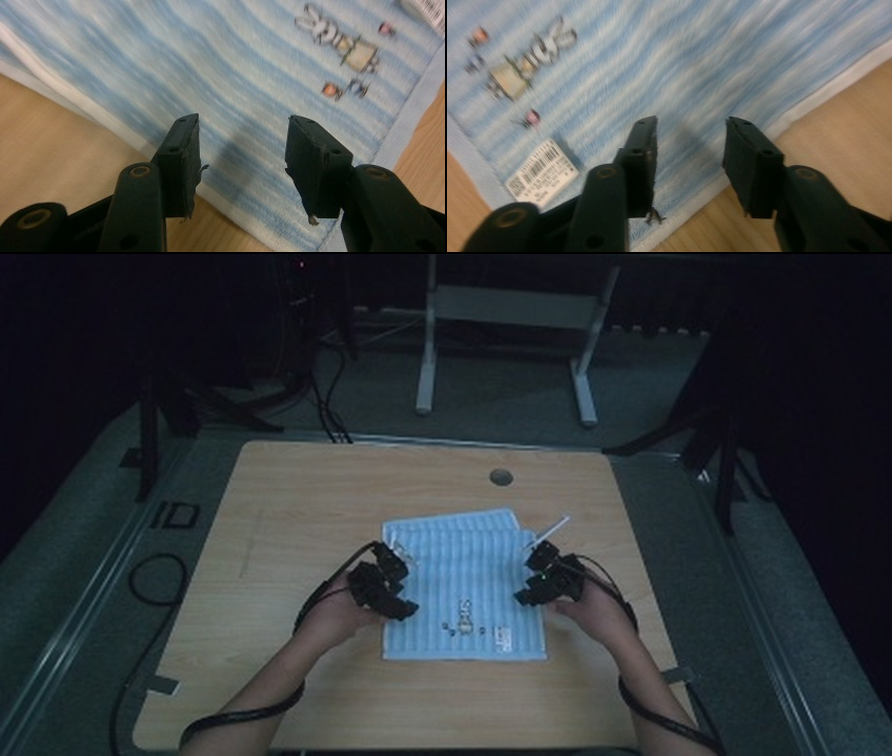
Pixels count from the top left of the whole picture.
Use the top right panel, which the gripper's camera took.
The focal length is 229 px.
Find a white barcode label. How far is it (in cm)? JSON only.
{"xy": [541, 170], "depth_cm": 13.0}
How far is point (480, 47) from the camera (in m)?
0.138
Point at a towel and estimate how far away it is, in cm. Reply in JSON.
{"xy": [683, 63], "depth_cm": 13.1}
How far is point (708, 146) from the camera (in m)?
0.126
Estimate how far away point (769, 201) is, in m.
0.075
